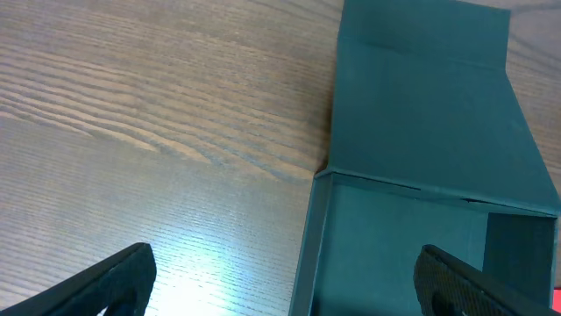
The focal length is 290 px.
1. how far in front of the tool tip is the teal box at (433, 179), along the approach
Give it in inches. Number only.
5.4
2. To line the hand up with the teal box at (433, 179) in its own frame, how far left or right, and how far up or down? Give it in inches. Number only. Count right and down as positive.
[5.0, 1.9]
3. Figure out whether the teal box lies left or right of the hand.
right
